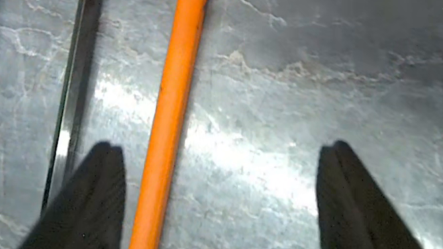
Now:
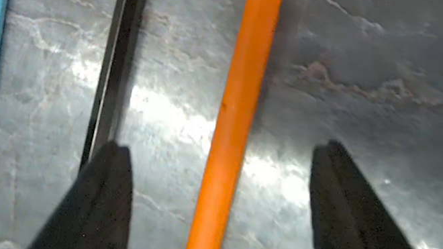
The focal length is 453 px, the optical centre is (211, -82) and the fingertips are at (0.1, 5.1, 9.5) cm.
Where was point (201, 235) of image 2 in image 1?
[148, 197]
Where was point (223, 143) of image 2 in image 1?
[164, 121]
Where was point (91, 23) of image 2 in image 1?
[60, 29]
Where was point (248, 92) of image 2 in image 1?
[182, 79]
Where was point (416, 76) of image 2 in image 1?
[312, 58]
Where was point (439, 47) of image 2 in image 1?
[328, 34]
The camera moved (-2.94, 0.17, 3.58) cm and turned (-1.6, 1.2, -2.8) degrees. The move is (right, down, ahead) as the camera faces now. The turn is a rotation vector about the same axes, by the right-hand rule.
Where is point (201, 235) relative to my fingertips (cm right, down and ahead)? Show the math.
In image 1: (148, 197)
Lens distortion: small
With the camera's turn undone = (148, 197) rotated by (1.6, -1.2, 2.8) degrees = (126, 177)
Shift in x = 126 − 201 = -75 px
Pixels from centre = 126 − 211 = -85 px
Depth = (focal length × move right − pixels from centre × move ahead) / shift = (453 × (-2.94) − (-85) × 3.58) / (-75) = (-1331.82 − (-304.3)) / (-75) = -1027.52 / (-75) = 13.7 cm
Right of the camera ≈ -0.3 cm
Down from the camera ≈ 9.0 cm
Offset = (right, down, depth) − fingertips = (-0.3, 9.0, 13.7) − (0.1, 5.1, 9.5) = (-0.4, 3.9, 4.2) cm
Would the fingertips close on that exact spot? no
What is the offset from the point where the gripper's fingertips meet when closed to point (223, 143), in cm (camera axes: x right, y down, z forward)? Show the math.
In image 1: (164, 121)
Lens distortion: small
With the camera's turn undone = (164, 121) rotated by (1.6, -1.2, 2.8) degrees = (146, 104)
Shift in x = 146 − 223 = -77 px
Pixels from centre = 146 − 211 = -65 px
Depth = (focal length × move right − pixels from centre × move ahead) / shift = (453 × (-2.94) − (-65) × 3.58) / (-77) = (-1331.82 − (-232.7)) / (-77) = -1099.12 / (-77) = 14.3 cm
Right of the camera ≈ 0.4 cm
Down from the camera ≈ 6.6 cm
Offset = (right, down, depth) − fingertips = (0.4, 6.6, 14.3) − (0.1, 5.1, 9.5) = (0.3, 1.5, 4.8) cm
Would the fingertips close on that exact spot? no
